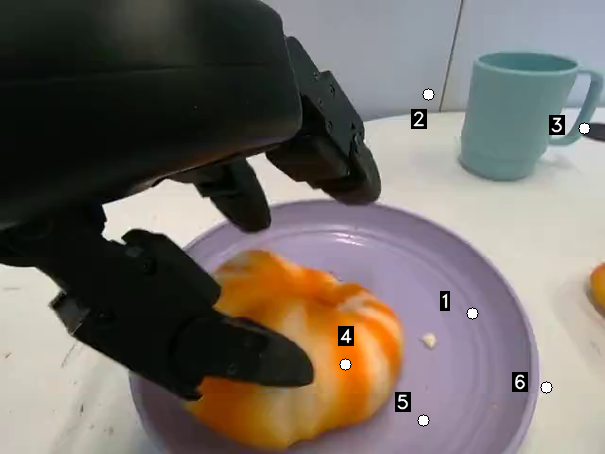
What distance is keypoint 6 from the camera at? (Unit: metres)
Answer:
0.187m
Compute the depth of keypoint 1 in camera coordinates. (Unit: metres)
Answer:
0.211m
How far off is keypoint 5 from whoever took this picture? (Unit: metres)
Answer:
0.171m
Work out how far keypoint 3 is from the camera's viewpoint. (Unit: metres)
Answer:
0.323m
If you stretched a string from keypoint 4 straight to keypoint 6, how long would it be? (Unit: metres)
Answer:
0.114m
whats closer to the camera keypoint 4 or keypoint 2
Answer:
Keypoint 4
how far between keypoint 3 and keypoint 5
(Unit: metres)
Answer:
0.301m
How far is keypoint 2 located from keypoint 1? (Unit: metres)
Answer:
0.338m
